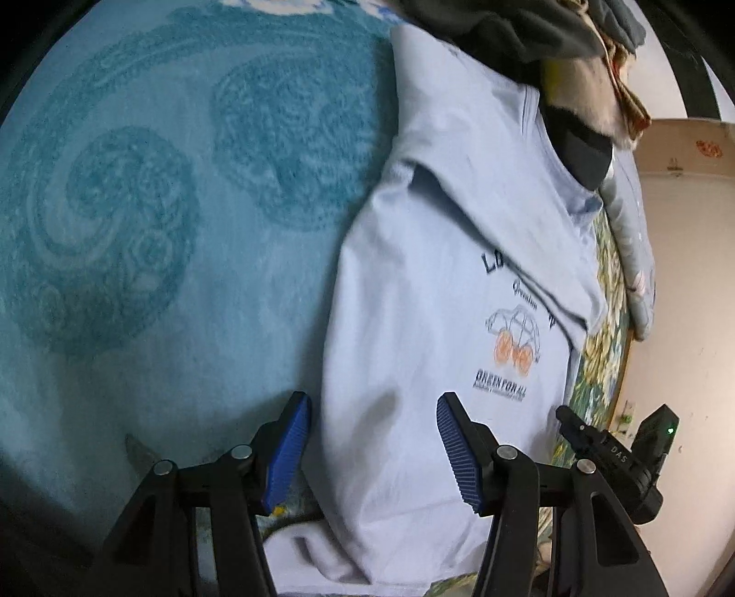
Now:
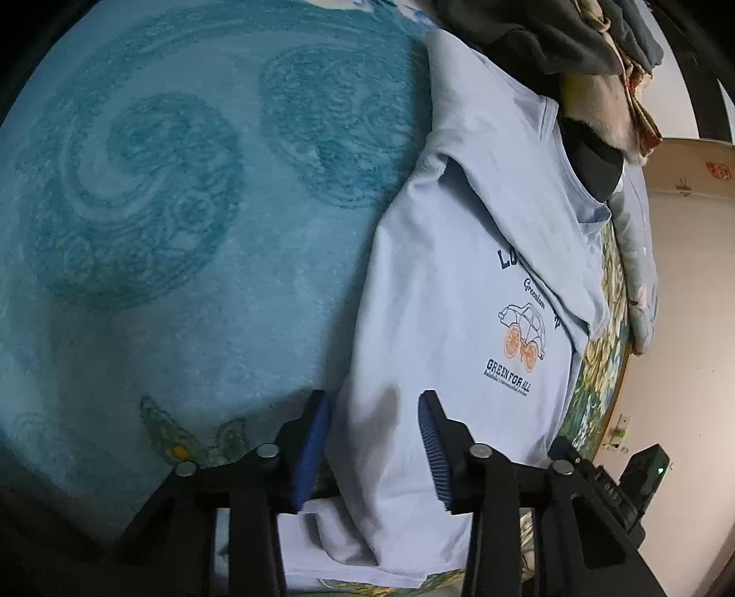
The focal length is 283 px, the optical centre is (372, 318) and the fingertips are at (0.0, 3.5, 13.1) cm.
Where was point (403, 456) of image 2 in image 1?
[388, 479]
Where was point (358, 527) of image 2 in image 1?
[345, 550]
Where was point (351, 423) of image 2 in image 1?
[329, 448]
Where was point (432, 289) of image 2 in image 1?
[407, 307]
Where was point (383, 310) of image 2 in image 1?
[353, 335]
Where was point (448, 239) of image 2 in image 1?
[422, 250]
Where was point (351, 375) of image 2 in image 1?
[323, 405]
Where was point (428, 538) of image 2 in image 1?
[425, 553]
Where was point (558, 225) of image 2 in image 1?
[547, 221]
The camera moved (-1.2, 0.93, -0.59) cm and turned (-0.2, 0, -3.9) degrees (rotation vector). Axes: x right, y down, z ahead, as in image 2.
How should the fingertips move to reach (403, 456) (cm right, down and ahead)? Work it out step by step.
In image 1: (388, 479)
Lens distortion: noticeable, but triangulation still works here
Corrected for the turn = (388, 479) rotated by (0.2, 0, 3.9) degrees = (377, 478)
Shift in x = 377 - 403 = -26 px
Pixels from centre = 377 - 372 = 5 px
Depth = (focal length * move right - pixels from centre * move ahead) / shift = (283 * (-1.2) - 5 * (-0.59)) / (-26) = (-339.6 - (-2.95)) / (-26) = -336.65 / (-26) = 12.9 cm
Right of the camera ≈ 1.5 cm
Down from the camera ≈ 6.9 cm
Offset = (right, down, depth) - fingertips = (1.5, 6.9, 12.9) - (0.0, 3.5, 13.1) = (1.5, 3.4, -0.2) cm
Between the fingers? no
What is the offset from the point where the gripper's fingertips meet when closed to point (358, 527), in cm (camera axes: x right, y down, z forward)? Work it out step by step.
In image 1: (345, 550)
Lens distortion: too large to triangulate
Depth ≈ 12.0 cm
Right of the camera ≈ -0.8 cm
Down from the camera ≈ 11.1 cm
Offset = (right, down, depth) - fingertips = (-0.8, 11.1, 12.0) - (0.0, 3.5, 13.1) = (-0.8, 7.6, -1.1) cm
Between the fingers? no
